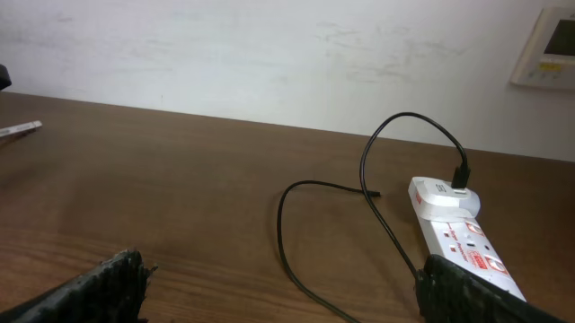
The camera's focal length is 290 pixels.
> Does reaching the white adapter located at 446,206 mean moving the hand left or right?
A) left B) right
B
> how far do the fingers have to go forward to get to the white adapter located at 446,206
A) 0.136 m B) 0.087 m C) 0.214 m
C
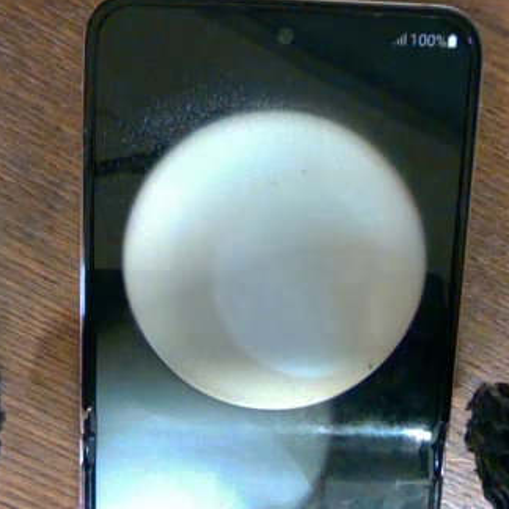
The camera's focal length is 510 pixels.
> how far do the fingers have to go forward to get to the phone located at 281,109
A) 0.061 m B) 0.028 m C) 0.013 m
B
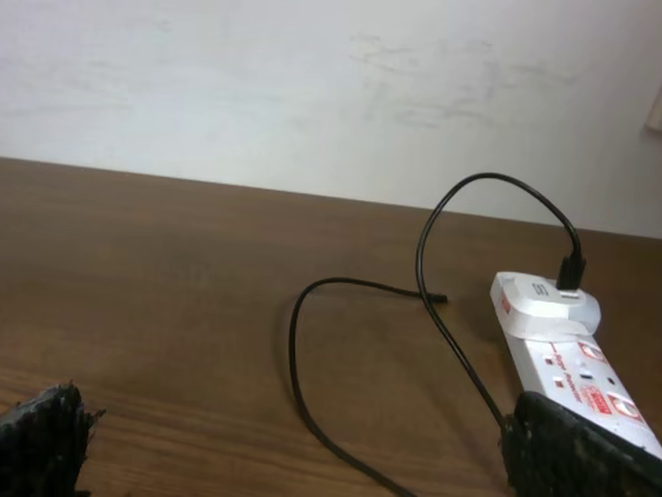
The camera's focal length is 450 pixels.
> how far do the fingers have to go forward to get to the white adapter located at 548,318
A) 0.214 m B) 0.385 m
A
